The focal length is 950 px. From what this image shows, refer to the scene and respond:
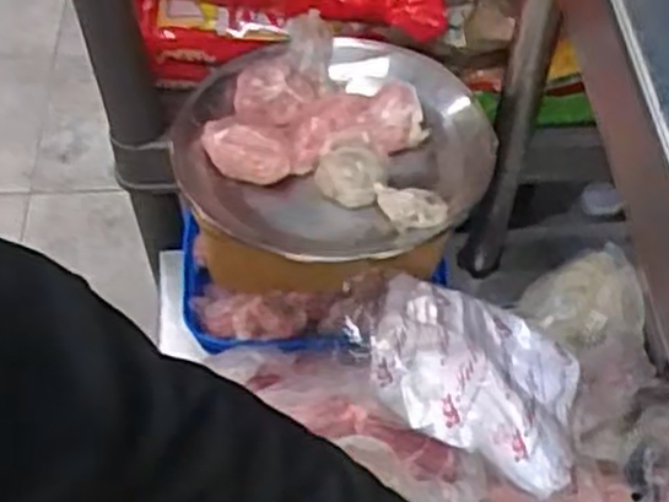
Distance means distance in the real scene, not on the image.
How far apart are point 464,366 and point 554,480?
0.10 meters

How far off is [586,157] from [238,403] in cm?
48.9

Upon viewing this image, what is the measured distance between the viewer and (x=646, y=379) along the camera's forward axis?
0.75 meters

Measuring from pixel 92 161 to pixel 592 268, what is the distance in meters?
1.66

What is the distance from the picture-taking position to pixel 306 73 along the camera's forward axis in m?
0.73

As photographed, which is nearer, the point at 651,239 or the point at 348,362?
the point at 348,362

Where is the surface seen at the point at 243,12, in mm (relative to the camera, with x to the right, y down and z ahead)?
(-76, -200, 800)

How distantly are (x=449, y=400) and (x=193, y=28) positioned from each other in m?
0.40

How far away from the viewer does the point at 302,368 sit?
2.338 ft

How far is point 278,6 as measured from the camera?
30.95 inches

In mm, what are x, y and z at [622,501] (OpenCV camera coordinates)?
(210, 183, 678)

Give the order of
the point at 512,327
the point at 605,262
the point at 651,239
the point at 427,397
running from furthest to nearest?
1. the point at 651,239
2. the point at 605,262
3. the point at 512,327
4. the point at 427,397

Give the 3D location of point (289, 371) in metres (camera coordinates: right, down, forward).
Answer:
(-0.034, 0.091, 0.716)

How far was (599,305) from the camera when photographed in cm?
78.1

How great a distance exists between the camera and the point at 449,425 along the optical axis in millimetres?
618

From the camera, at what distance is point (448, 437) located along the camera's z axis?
616mm

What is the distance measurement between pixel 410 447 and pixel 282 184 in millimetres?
211

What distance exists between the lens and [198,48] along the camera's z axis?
80.7 cm

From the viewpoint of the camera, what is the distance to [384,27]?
0.78 m

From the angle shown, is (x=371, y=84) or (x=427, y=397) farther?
(x=371, y=84)

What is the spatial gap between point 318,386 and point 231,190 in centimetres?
15.7

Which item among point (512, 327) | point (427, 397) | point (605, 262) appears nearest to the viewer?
point (427, 397)
